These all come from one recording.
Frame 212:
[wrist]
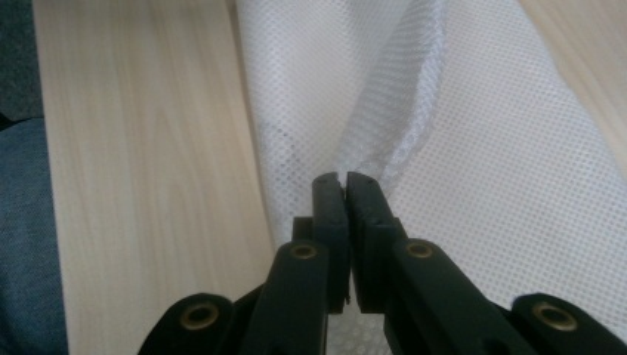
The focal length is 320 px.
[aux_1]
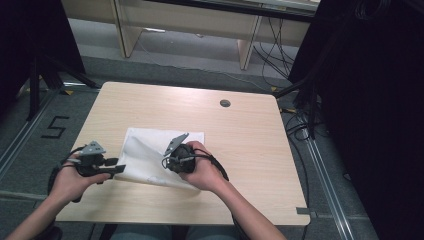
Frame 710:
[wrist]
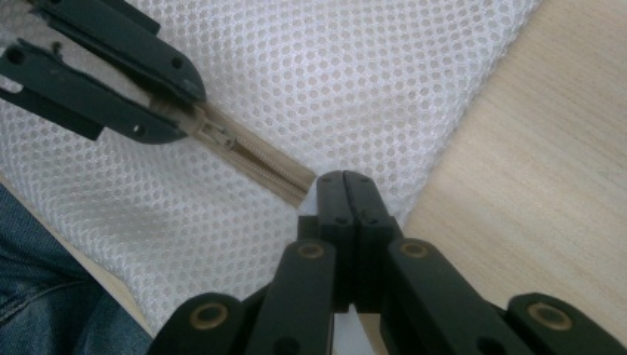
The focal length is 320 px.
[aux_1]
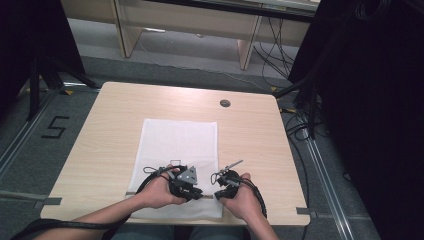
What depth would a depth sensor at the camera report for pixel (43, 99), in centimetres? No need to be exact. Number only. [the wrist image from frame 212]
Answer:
19
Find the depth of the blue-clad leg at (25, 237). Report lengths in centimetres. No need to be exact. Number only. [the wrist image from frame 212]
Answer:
22
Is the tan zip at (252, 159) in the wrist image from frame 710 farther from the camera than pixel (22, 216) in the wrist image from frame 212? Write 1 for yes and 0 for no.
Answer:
0
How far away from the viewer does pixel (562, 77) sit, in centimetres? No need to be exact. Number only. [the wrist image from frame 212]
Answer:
23
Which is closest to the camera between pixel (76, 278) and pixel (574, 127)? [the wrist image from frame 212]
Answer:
pixel (76, 278)
